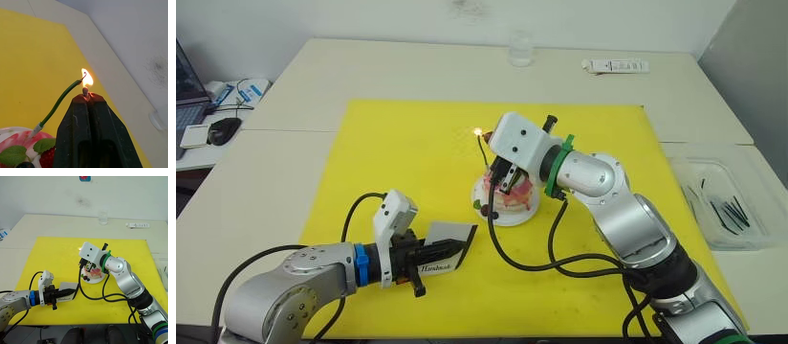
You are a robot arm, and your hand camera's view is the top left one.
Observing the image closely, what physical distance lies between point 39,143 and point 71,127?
0.08 m

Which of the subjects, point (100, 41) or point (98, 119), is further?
point (100, 41)

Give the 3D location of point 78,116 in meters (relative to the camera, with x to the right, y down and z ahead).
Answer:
(-0.003, 0.016, 0.068)

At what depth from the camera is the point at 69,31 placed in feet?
1.67

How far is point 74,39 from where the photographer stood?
1.631 feet

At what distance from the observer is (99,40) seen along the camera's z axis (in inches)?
25.51

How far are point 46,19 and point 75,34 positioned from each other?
12.2cm

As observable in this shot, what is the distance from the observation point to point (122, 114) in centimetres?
42.8

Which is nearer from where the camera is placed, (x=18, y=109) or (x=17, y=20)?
(x=18, y=109)

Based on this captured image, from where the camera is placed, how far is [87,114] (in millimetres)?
70

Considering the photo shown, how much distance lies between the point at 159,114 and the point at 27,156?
0.58 meters

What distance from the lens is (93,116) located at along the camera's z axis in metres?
0.07

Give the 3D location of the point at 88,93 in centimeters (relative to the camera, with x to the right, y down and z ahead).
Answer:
(0.3, 0.6, 9.6)

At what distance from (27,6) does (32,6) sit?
22mm

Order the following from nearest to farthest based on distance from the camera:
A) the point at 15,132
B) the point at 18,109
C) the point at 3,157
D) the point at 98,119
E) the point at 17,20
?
the point at 98,119 → the point at 3,157 → the point at 15,132 → the point at 18,109 → the point at 17,20

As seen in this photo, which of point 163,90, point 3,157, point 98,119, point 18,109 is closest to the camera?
point 98,119

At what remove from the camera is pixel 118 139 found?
6.0 centimetres

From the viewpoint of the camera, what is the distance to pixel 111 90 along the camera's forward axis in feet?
1.52

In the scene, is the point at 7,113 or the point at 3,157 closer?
the point at 3,157

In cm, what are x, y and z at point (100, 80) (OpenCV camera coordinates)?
(5.5, -1.2, 45.3)

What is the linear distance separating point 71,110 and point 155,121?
561 millimetres

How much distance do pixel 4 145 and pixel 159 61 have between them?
68.5cm

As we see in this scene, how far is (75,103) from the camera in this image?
78 mm
